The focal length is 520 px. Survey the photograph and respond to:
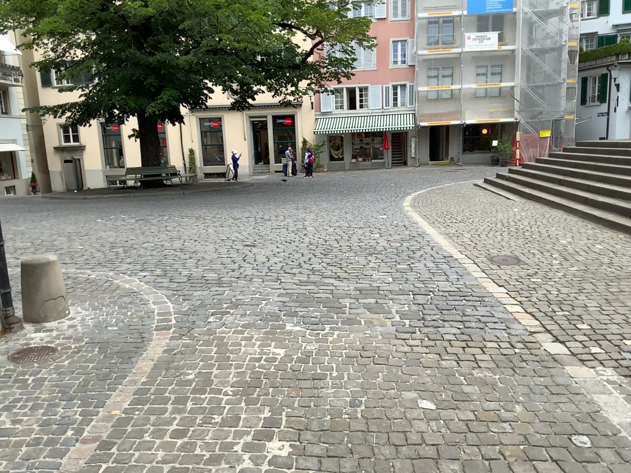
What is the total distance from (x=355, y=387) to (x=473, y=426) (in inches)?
27.2

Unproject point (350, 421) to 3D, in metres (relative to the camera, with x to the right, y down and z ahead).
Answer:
(0.20, 0.92, 2.62)

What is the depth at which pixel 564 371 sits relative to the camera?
3.15 meters

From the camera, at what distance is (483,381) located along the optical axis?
304cm

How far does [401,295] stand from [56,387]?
2.89 metres

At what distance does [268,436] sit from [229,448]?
0.20 m

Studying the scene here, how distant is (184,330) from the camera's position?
3820 millimetres

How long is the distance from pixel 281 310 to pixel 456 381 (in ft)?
5.49

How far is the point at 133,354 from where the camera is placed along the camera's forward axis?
3.39 m

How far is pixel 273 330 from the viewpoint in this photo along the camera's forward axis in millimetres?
3846

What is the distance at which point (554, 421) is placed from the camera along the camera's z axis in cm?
260

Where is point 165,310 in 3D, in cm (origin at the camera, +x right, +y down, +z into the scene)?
(-117, 60, 424)

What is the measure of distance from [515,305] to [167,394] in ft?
9.66

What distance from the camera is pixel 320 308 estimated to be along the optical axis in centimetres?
438

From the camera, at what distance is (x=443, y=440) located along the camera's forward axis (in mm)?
2434

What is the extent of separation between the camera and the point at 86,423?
2566 millimetres

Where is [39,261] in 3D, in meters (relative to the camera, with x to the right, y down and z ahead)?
(-2.01, 0.18, 3.89)
